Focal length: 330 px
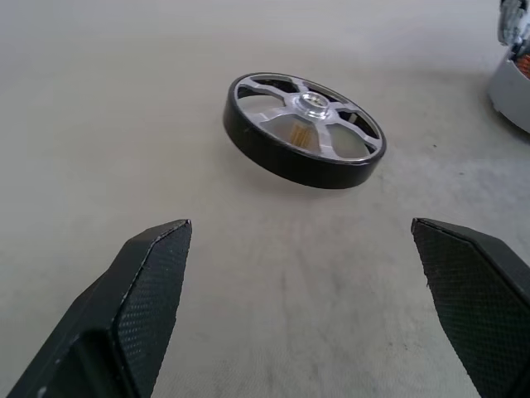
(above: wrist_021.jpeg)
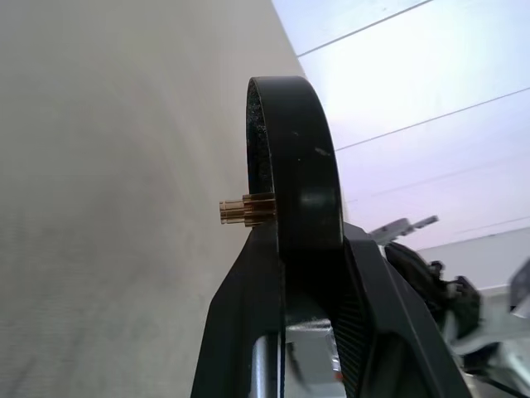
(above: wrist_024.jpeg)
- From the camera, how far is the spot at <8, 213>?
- 9.3 cm
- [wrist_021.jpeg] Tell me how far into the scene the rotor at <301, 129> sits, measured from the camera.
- 15.1 cm
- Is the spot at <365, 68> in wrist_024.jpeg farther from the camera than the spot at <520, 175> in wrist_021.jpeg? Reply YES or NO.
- YES
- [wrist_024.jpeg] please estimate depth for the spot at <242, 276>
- 6.5 cm
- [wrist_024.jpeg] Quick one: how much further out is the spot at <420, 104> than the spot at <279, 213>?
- 73.4 cm
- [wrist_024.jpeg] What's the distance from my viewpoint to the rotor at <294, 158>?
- 7.1 cm
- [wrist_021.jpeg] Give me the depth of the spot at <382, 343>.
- 11.5 cm
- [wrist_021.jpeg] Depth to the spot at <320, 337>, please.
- 11.5 cm
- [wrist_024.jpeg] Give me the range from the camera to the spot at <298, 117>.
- 7.6 cm
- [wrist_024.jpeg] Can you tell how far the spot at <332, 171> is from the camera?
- 7.2 cm
